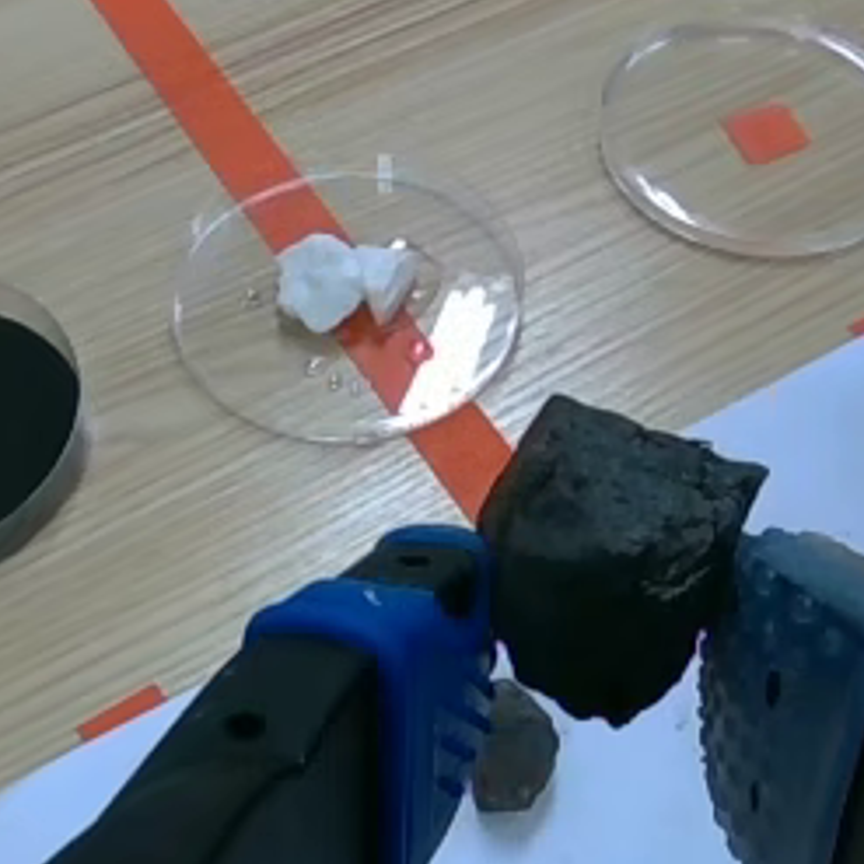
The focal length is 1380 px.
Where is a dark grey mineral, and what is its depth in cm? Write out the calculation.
Pixel: (617, 519)
Edges: (555, 697), (647, 432)
Size in the image = sqrt((647 - 555)**2 + (697 - 432)**2) = 281 px
Actual size ~ 3.0 cm
Distance from the camera = focal length * actual size / size in the image = 1380 * 3.0 / 281 = 14.7 cm
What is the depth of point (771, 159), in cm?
38.3
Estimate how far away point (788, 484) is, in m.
0.331
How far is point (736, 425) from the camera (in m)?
0.340
